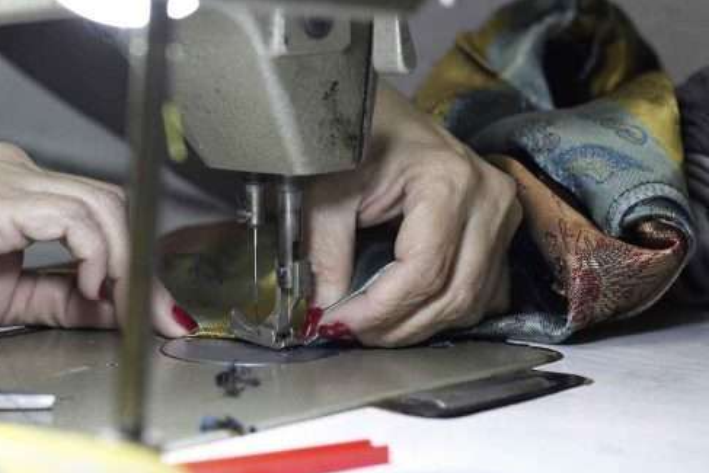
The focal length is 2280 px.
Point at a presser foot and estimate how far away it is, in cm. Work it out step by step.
Pixel: (278, 316)
Opposite edges: (254, 342), (309, 267)
Span in the image = sqrt((309 - 254)^2 + (342 - 267)^2) = 93 px
Actual span: about 3.8 cm
Distance = focal length * actual span / span in the image = 2280 * 3.8 / 93 = 93.2 cm
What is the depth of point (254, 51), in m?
0.828
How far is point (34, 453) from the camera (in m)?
0.628
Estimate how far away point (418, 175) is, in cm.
98.0
